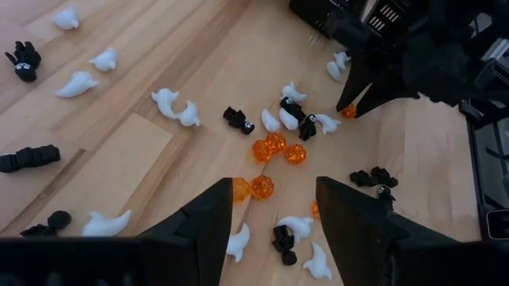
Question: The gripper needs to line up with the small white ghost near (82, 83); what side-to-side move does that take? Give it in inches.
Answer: 6.3 in left

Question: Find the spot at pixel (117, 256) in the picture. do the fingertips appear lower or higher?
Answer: higher

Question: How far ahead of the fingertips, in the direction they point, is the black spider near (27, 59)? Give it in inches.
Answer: around 4.8 in

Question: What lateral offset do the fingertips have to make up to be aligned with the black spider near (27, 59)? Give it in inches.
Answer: 7.8 in left

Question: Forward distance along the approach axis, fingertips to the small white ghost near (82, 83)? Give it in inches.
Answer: around 5.0 in

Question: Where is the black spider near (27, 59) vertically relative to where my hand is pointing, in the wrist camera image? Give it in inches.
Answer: 2.0 in up

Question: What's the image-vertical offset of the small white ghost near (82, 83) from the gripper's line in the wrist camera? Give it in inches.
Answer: 1.2 in up

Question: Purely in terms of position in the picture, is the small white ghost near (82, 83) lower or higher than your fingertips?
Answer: higher

